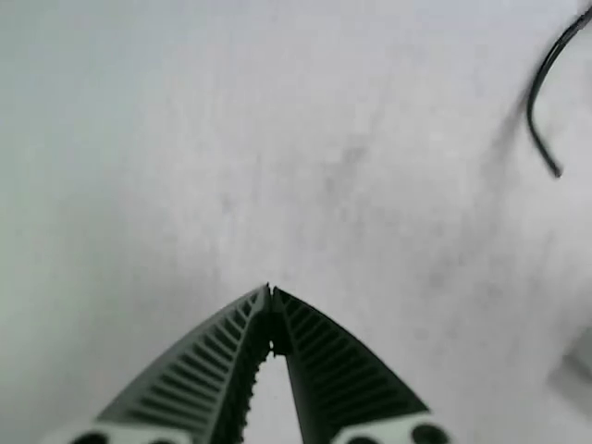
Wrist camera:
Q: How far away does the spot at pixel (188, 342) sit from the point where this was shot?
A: 3.9 inches
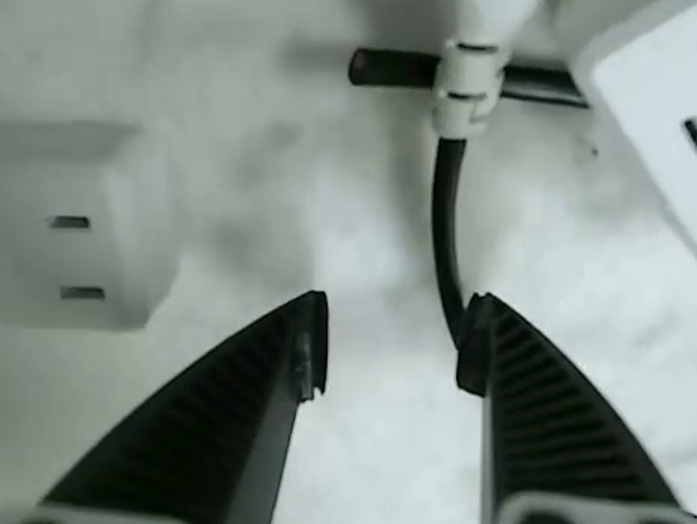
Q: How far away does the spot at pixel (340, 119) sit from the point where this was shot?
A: 4.5 inches
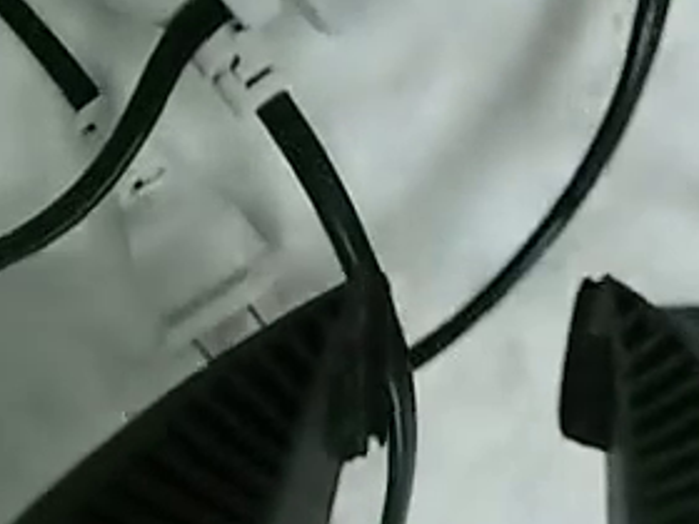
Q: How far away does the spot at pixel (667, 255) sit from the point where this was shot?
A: 6.9 inches
